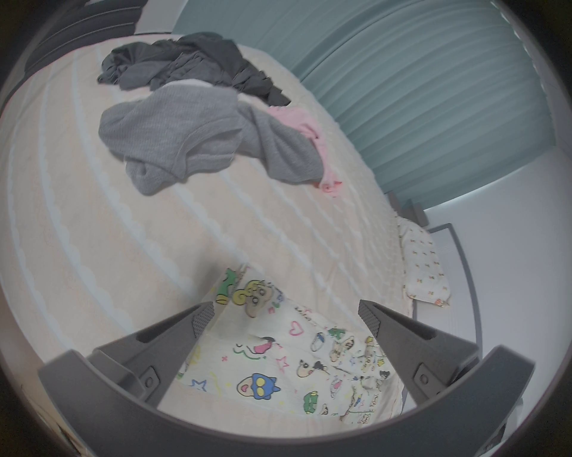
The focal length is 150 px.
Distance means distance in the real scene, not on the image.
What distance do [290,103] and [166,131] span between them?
569mm

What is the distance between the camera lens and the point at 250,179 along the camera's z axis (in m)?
0.27

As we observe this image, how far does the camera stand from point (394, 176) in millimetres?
1213

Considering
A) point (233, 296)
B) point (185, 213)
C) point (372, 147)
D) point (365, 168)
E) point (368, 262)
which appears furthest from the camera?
point (372, 147)

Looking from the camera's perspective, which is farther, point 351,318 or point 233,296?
point 351,318

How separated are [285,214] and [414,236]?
1.14 metres

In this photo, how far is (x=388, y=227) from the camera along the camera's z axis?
2.657 feet

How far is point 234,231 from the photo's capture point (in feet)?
0.70

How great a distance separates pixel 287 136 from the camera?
0.27 metres

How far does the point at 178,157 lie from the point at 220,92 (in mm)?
104

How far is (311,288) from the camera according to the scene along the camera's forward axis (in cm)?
25.7

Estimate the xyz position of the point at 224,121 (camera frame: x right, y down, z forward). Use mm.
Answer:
(-80, -141, 170)

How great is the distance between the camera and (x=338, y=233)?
0.39m

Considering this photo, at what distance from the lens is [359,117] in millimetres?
984

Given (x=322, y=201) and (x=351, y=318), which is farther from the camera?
(x=322, y=201)

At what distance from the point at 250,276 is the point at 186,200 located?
0.434ft

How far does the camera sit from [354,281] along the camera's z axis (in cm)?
36.7

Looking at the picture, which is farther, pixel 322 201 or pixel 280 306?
pixel 322 201

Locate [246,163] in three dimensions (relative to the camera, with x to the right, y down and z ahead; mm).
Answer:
(-74, -123, 275)

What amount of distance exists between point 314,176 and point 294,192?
0.06 metres

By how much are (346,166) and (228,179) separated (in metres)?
0.59

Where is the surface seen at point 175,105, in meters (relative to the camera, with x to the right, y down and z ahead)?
(-0.128, -0.144, 0.126)

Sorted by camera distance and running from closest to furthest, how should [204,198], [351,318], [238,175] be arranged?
[204,198] → [238,175] → [351,318]
